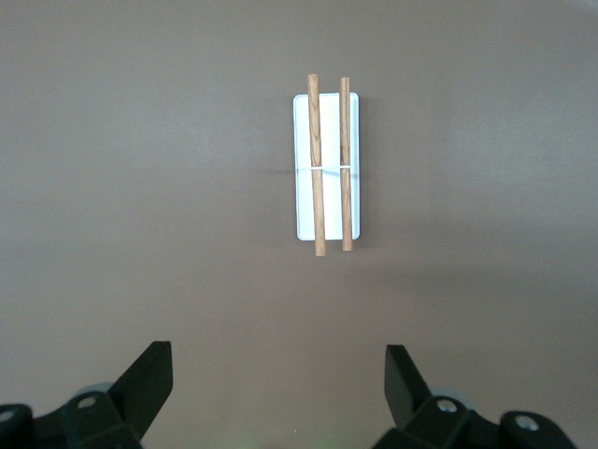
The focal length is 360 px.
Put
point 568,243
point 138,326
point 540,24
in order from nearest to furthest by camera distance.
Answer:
point 540,24 → point 568,243 → point 138,326

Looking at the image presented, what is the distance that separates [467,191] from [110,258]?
2.081 ft

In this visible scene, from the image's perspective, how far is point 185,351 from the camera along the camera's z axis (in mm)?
668

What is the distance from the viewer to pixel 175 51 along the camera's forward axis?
595 millimetres

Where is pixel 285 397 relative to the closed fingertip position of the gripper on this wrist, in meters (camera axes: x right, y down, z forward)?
(-0.020, 0.251, 0.507)

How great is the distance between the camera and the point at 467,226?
0.609 meters

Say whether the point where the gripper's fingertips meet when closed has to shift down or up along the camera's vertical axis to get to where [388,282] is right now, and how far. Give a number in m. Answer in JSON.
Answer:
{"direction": "down", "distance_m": 0.032}

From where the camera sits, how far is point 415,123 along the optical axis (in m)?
0.590

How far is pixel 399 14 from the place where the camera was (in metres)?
0.568

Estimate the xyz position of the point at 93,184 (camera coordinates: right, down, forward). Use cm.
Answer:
(-36.7, -7.7, 63.3)

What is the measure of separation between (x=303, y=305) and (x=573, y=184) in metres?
0.493

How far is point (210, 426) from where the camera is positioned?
68.8 cm

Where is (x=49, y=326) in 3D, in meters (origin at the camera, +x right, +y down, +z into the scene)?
(-0.475, 0.185, 0.676)

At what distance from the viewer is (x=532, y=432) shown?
0.092m

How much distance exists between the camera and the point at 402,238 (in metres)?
0.618

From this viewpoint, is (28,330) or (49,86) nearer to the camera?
(49,86)

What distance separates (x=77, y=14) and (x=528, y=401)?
3.370ft

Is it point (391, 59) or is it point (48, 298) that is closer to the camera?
point (391, 59)

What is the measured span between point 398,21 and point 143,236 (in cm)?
55.8

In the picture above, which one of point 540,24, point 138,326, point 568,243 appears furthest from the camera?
point 138,326

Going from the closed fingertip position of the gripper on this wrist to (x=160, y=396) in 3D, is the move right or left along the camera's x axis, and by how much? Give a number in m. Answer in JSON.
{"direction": "left", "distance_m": 0.044}

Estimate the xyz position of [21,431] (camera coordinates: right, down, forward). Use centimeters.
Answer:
(-7.4, 5.4, 9.5)

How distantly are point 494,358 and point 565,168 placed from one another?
1.130ft

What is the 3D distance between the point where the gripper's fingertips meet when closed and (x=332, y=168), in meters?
0.428

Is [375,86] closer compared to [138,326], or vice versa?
[375,86]

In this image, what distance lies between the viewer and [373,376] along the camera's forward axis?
0.656m

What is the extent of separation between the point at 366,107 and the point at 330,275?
0.289 metres
